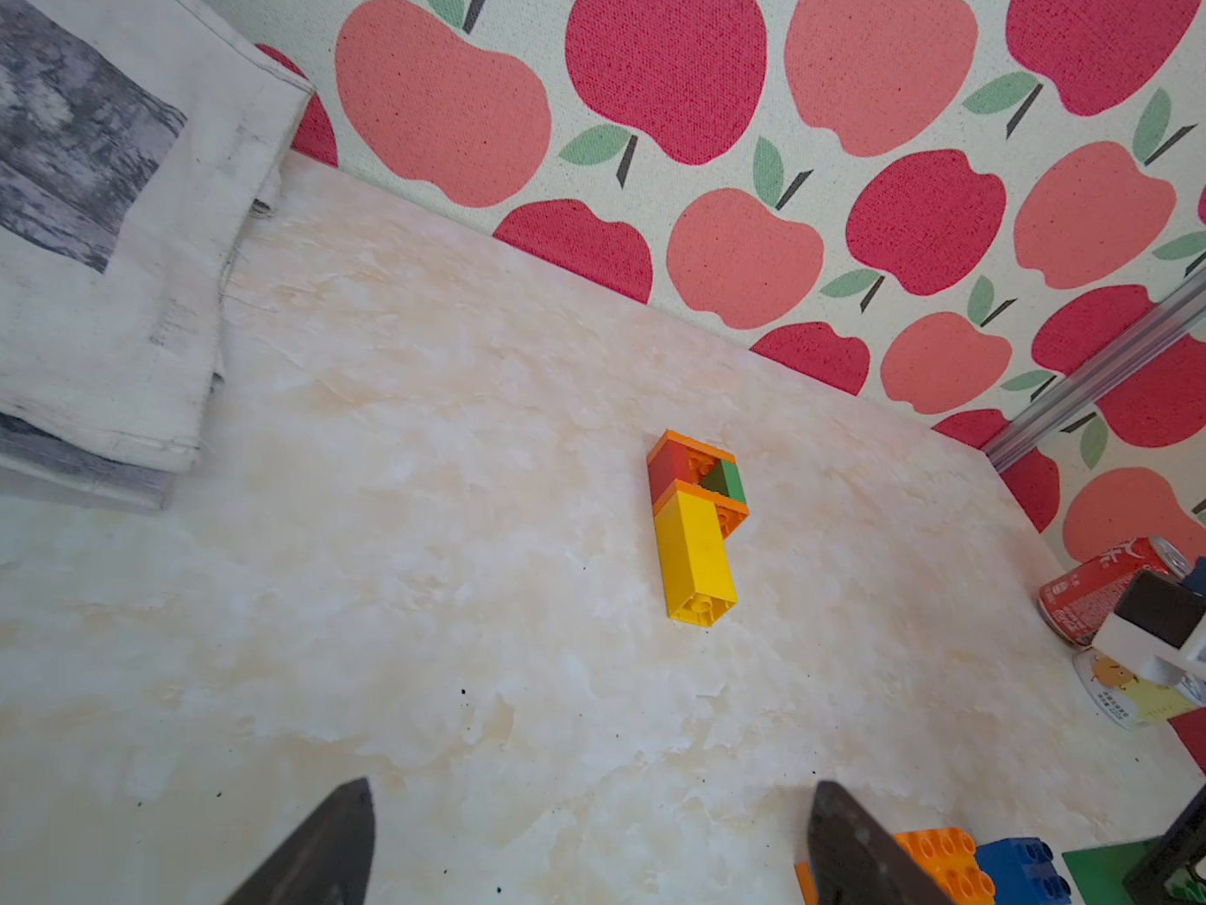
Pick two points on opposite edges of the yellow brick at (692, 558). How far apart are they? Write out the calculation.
True span ≈ 4.2 cm
Opposite edges: (661, 563), (725, 554)
Span in the image = sqrt((725 - 661)^2 + (563 - 554)^2) = 65 px
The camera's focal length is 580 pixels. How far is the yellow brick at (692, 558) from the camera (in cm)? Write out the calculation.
Distance = focal length * true span / span in the image = 580 * 4.2 / 65 = 37.5 cm
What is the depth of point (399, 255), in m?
0.475
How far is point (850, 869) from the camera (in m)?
0.081
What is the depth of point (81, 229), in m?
0.280
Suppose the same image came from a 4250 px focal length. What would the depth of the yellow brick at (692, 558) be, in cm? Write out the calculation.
Distance = focal length * true span / span in the image = 4250 * 4.2 / 65 = 274.6 cm
